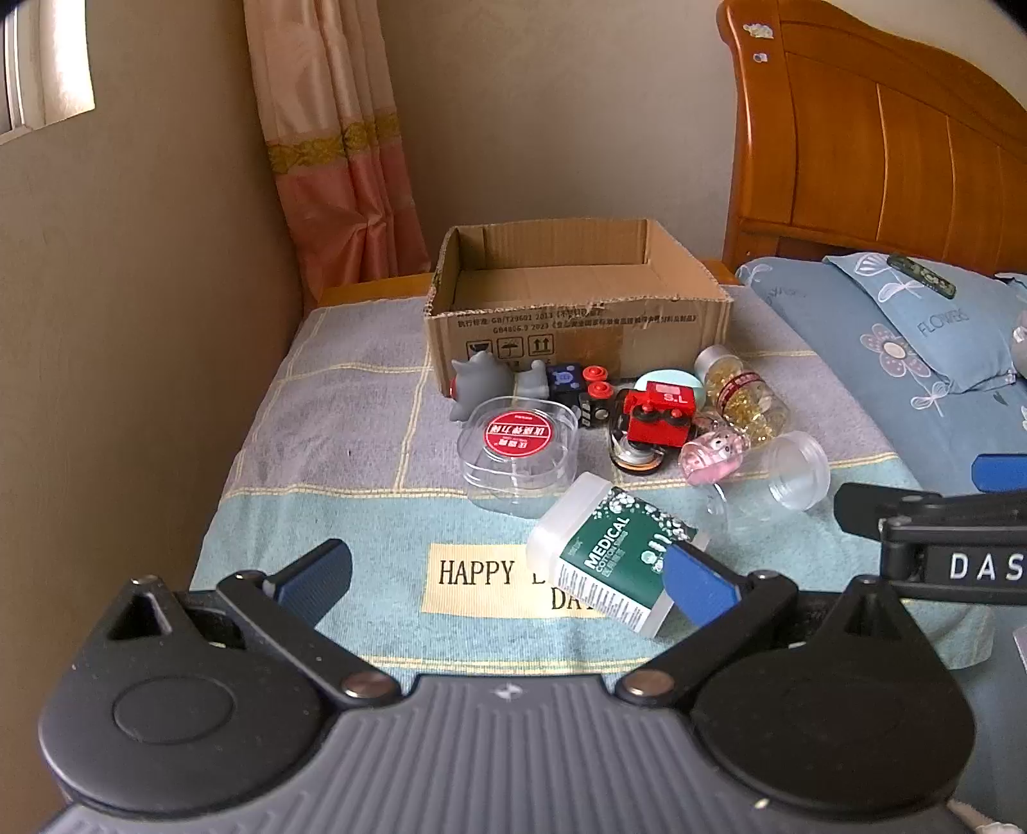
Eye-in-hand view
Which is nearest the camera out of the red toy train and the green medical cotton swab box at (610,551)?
the green medical cotton swab box
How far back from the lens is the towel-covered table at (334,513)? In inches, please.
12.4 inches
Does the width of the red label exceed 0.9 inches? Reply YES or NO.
YES
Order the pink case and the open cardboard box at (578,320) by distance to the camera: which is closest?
the pink case
